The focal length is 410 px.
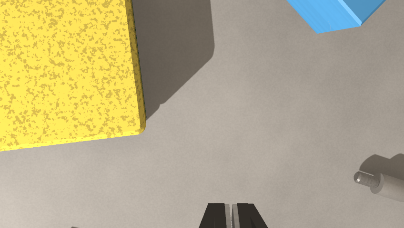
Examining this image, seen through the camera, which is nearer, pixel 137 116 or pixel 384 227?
pixel 137 116

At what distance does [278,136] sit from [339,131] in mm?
29

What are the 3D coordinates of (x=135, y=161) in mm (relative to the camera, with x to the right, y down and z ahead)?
(-30, 21, 180)

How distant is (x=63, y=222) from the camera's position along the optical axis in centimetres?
18.0

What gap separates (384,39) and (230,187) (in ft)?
0.322

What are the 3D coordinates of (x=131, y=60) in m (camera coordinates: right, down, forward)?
(-0.026, -0.020, 0.149)

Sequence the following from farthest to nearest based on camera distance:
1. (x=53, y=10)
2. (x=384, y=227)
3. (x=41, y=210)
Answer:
1. (x=384, y=227)
2. (x=41, y=210)
3. (x=53, y=10)

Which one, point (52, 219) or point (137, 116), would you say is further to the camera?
point (52, 219)

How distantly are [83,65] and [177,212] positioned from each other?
0.262 ft

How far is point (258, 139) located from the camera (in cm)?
18.6

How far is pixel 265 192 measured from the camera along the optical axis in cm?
19.0

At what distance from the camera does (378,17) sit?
186mm

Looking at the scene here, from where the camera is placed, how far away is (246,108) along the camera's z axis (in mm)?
183

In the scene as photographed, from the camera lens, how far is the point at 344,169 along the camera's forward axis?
0.193 metres

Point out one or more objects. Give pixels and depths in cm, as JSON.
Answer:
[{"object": "plug", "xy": [382, 185], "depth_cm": 18.6}]

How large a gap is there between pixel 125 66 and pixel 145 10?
0.116 ft

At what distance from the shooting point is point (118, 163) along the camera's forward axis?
0.179 m

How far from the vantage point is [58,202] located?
17.8 centimetres
